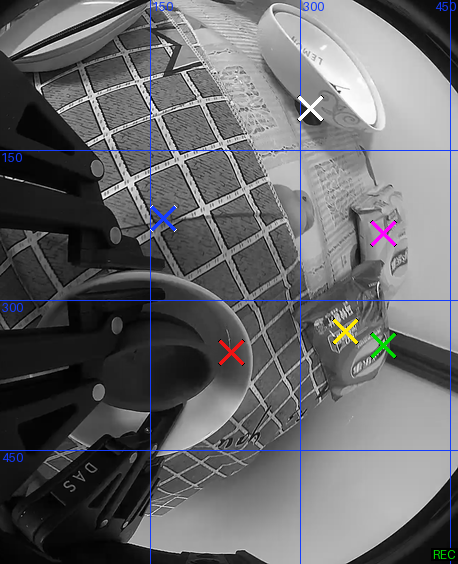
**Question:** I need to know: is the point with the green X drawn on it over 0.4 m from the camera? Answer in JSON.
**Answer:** {"answer": false}

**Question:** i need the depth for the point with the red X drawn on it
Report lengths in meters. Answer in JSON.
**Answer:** {"answer_m": 0.123}

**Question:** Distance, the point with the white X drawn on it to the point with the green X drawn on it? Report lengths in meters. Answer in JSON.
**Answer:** {"answer_m": 0.296}

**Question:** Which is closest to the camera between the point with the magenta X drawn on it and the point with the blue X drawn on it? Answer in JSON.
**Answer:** {"answer": "point with the blue X drawn on it"}

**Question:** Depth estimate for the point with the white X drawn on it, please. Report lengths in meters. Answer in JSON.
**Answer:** {"answer_m": 0.152}

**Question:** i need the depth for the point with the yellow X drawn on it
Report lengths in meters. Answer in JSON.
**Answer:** {"answer_m": 0.190}

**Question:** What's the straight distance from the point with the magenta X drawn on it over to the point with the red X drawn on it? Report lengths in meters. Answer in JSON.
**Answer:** {"answer_m": 0.236}

